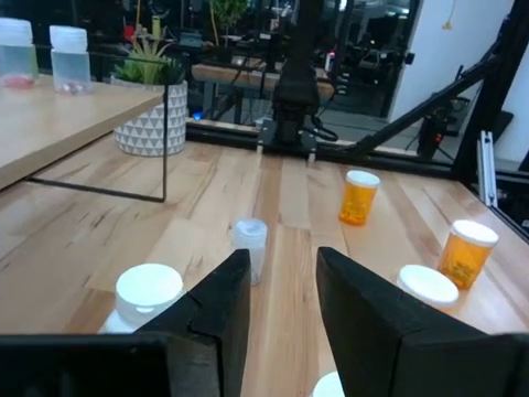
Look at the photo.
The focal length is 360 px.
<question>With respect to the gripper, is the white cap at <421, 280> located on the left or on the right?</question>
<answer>right</answer>
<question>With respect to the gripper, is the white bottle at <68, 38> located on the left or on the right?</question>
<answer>left</answer>
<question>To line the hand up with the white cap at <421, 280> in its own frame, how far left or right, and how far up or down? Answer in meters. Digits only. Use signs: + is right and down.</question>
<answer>[0.123, 0.097]</answer>
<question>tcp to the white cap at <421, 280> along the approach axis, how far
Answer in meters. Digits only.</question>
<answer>0.145</answer>
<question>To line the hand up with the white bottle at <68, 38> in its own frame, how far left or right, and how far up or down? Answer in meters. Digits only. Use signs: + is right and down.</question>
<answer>[-0.184, -0.088]</answer>
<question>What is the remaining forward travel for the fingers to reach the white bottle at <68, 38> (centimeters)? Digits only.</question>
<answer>27.3</answer>
